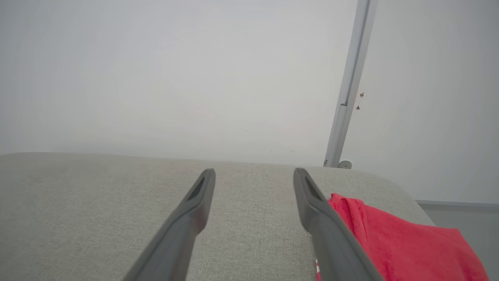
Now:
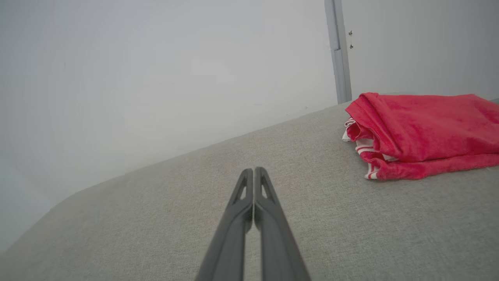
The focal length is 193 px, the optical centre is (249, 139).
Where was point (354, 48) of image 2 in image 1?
[360, 111]
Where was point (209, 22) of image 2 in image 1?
[222, 27]
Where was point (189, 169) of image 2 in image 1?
[133, 189]
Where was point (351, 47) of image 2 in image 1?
[357, 108]
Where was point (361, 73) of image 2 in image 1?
[357, 137]
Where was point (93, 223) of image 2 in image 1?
[2, 213]
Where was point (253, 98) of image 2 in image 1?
[241, 121]
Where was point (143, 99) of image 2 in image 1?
[123, 78]
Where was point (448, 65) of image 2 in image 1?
[441, 160]
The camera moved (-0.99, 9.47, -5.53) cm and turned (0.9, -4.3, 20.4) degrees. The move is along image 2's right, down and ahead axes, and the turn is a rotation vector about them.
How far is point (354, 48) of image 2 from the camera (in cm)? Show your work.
Same point in image 1: (360, 111)
Lens distortion: small
Without the rotation = (360, 111) rotated by (-0.9, 4.3, -20.4) degrees = (362, 72)
Parallax in y = 72 - 48 = 24 px
Pixels from centre = 72 - 139 = -67 px
Depth = (focal length · move down - pixels from centre · move ahead) / parallax = (193 · 9.47 - (-67) · (-5.53)) / 24 = (1827.71 - 370.51) / 24 = 1457.2 / 24 = 60.7 cm
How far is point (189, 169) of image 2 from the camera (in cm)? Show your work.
Same point in image 1: (133, 189)
Lens distortion: small
Without the rotation = (133, 189) rotated by (-0.9, 4.3, -20.4) degrees = (175, 224)
Parallax in y = 224 - 169 = 55 px
Pixels from centre = 224 - 139 = 85 px
Depth = (focal length · move down - pixels from centre · move ahead) / parallax = (193 · 9.47 - 85 · (-5.53)) / 55 = (1827.71 - (-470.05)) / 55 = 2297.76 / 55 = 41.8 cm
